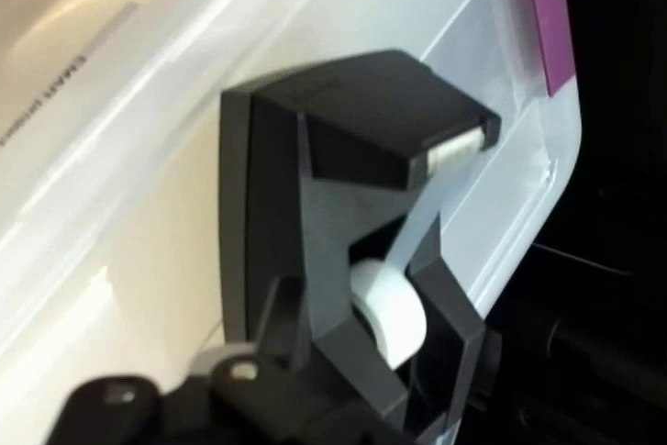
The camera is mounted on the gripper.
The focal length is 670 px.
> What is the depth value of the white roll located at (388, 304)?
The camera is 208 millimeters from the white roll located at (388, 304).
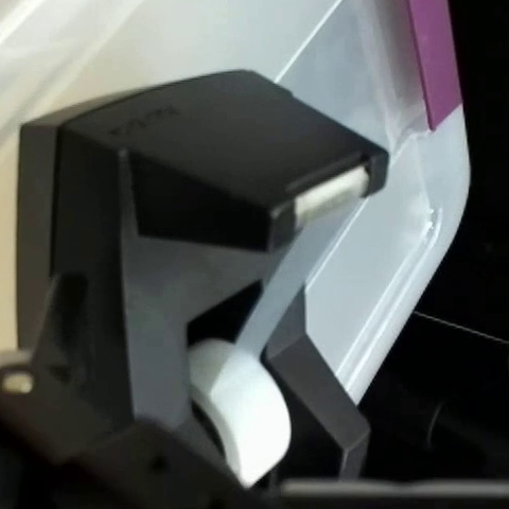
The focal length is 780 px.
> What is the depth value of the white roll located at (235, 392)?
The camera is 180 millimeters from the white roll located at (235, 392).
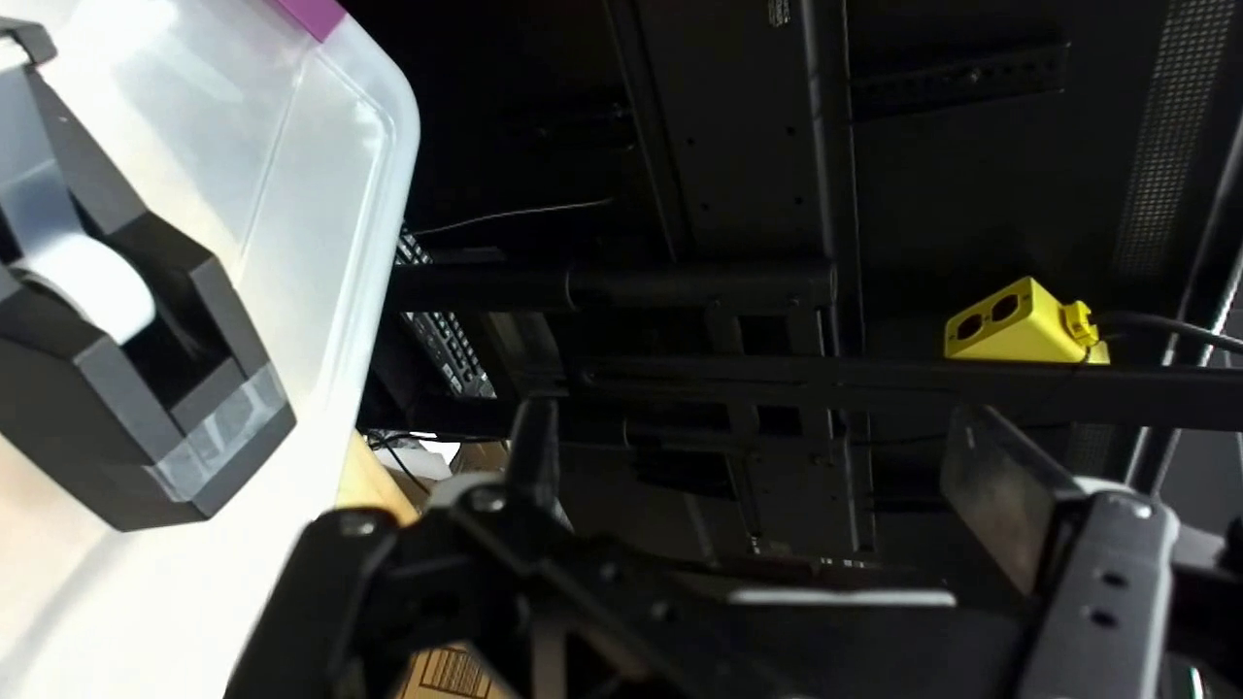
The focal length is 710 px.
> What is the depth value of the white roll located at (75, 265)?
The camera is 210 millimeters from the white roll located at (75, 265).
